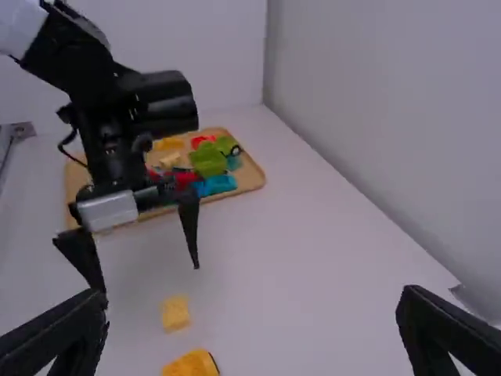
Which direction along each gripper axis, and how far, to get the fingertips on the yellow block @ (176, 319)?
0.097 m left / 0.242 m down / 0.208 m forward.
